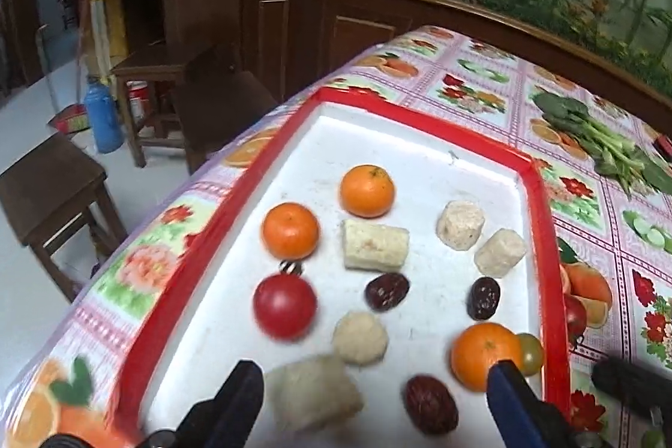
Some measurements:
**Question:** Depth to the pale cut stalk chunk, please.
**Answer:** Approx. 0.137 m

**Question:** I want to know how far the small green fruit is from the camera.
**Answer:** Approx. 0.186 m

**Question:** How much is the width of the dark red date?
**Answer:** Approx. 0.022 m

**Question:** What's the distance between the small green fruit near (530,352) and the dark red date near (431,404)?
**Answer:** Approx. 0.068 m

